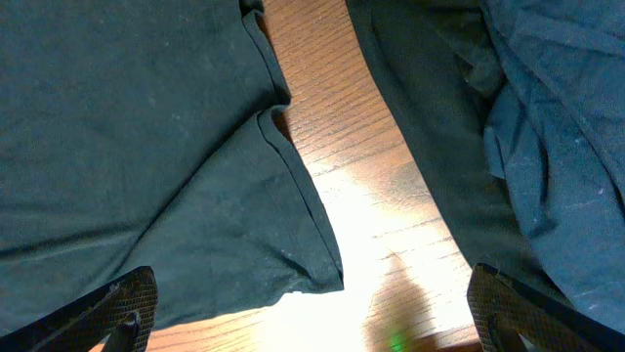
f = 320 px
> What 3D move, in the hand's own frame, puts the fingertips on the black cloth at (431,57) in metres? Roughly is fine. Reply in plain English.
The hand-frame displacement from the fingertips to the black cloth at (431,57) is 0.08 metres right, 0.05 metres up and 0.16 metres forward.
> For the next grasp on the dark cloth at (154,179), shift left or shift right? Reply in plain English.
In the photo, the dark cloth at (154,179) is found to the left of the gripper.
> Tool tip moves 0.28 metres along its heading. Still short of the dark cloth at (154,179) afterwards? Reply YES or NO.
NO
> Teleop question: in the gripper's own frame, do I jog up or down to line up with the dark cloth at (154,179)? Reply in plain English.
To aim directly at the dark cloth at (154,179), the end effector must shift, in its own frame, down.
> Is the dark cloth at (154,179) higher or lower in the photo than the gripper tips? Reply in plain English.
In the photo, the dark cloth at (154,179) appears higher than the gripper tips.
